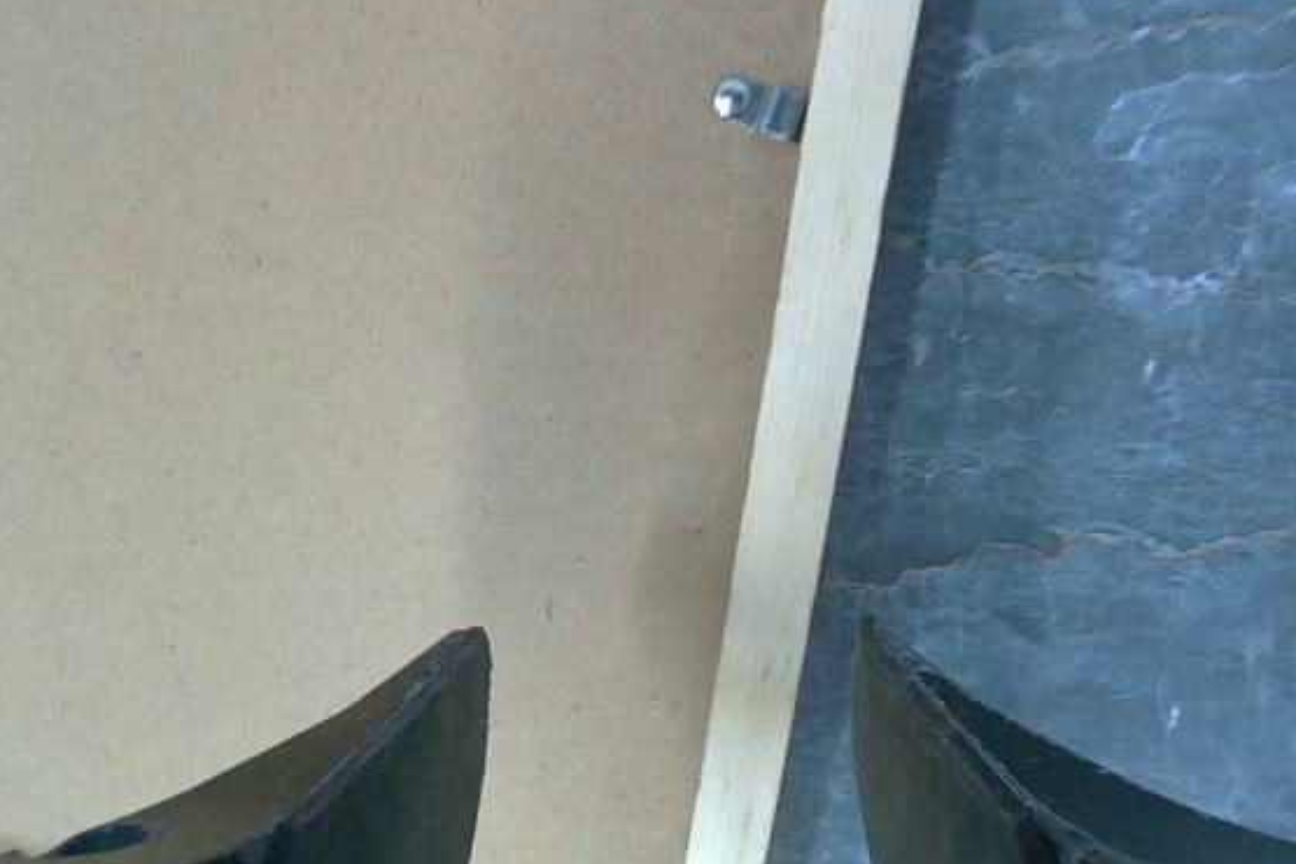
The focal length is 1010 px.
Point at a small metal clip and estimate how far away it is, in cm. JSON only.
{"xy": [761, 108], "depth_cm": 17.6}
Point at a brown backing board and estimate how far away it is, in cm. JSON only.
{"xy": [234, 301], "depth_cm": 19.8}
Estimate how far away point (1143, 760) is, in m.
0.19
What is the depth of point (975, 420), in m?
0.18
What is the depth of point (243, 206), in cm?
19.4
